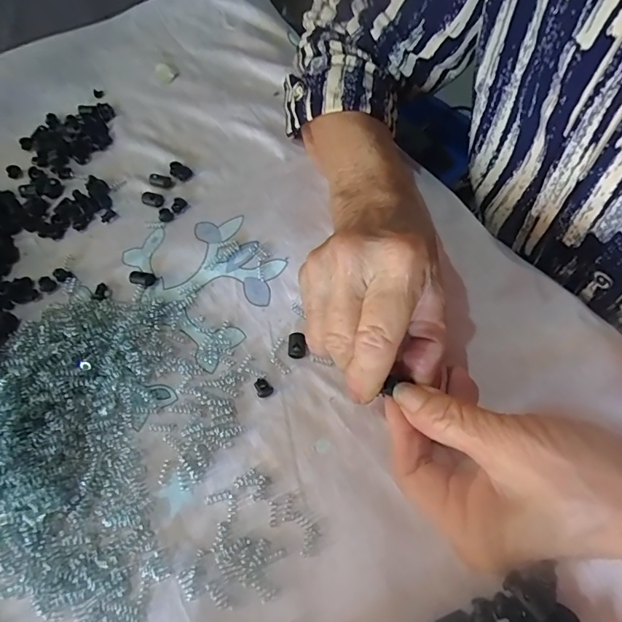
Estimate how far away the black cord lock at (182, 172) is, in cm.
32.4
